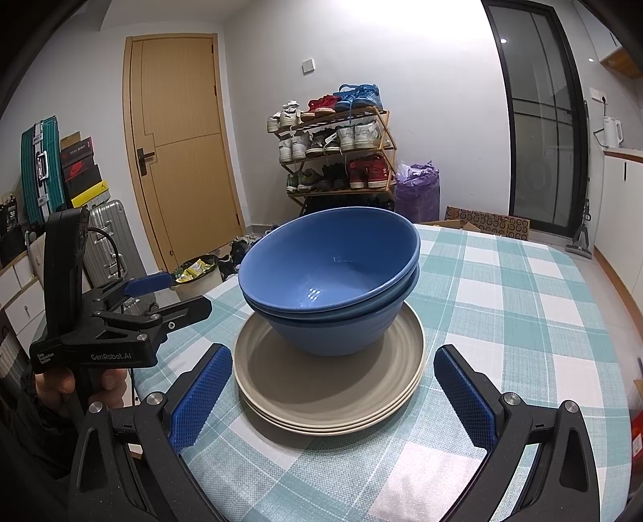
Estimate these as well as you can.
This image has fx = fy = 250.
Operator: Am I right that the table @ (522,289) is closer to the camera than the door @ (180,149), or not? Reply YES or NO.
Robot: YES
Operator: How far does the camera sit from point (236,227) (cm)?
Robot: 217.2 centimeters
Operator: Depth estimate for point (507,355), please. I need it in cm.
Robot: 22.1 centimeters
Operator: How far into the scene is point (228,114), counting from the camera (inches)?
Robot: 67.9 inches
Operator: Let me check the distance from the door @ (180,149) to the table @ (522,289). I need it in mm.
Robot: 2199 millimeters
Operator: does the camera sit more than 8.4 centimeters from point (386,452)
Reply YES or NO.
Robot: YES
